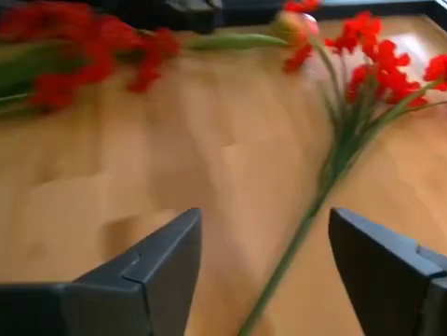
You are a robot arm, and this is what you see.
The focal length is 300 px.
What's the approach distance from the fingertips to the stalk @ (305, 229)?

about 7.5 cm

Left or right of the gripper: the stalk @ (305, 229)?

right

